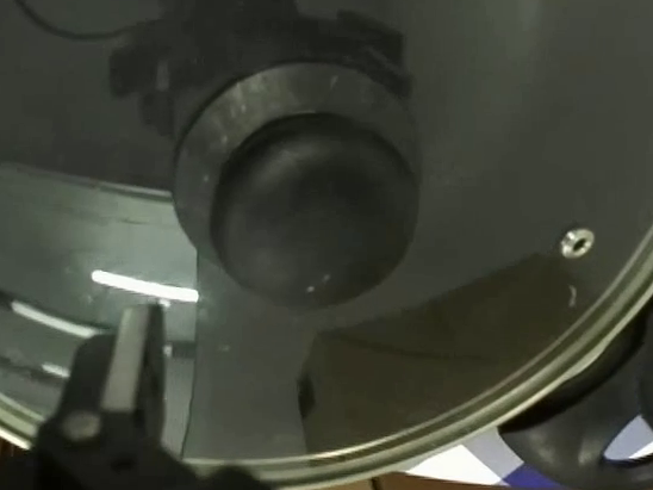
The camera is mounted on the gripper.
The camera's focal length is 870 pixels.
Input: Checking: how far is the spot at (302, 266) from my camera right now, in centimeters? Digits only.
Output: 19.4
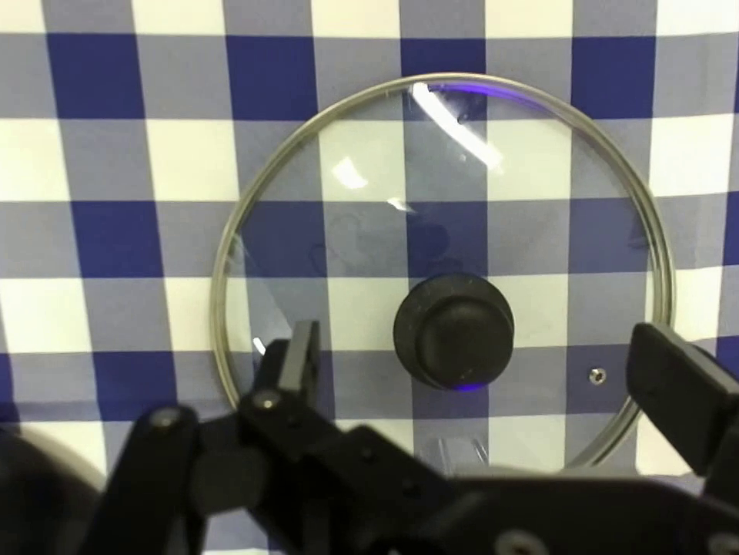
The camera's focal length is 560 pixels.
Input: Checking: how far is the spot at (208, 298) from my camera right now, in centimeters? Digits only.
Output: 30.6
